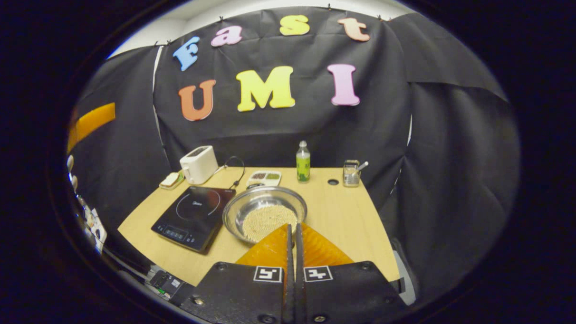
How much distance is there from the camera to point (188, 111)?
795 millimetres

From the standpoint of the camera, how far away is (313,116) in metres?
0.860

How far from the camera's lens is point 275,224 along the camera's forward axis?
1.568 ft

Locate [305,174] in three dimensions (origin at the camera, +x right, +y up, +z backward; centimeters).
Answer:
(8.5, -6.5, -71.8)

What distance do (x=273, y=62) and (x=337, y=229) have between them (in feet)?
3.368

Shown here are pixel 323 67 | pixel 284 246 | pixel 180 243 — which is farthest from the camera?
pixel 323 67

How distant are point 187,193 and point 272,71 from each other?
34.81 inches

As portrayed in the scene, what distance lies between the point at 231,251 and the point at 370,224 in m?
0.474

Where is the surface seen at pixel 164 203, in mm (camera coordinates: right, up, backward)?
(-629, -232, -560)

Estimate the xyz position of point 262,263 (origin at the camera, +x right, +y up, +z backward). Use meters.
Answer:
(-0.017, -0.074, -0.078)

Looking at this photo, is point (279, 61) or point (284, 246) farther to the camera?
point (279, 61)

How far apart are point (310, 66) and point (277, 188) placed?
791mm

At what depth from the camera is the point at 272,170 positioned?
85.5 centimetres

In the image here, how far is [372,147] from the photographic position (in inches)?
34.67

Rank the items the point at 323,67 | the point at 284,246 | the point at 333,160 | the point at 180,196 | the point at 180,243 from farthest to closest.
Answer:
the point at 333,160 > the point at 323,67 > the point at 180,196 > the point at 180,243 > the point at 284,246

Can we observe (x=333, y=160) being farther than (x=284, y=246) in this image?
Yes

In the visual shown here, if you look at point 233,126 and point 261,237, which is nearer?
point 261,237

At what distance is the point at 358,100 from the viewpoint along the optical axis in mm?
770

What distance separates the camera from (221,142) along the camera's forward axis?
92.5 centimetres

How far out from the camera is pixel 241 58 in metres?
0.739

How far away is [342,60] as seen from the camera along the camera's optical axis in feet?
2.192

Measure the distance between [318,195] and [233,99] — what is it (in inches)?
31.75

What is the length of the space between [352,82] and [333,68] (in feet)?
0.486
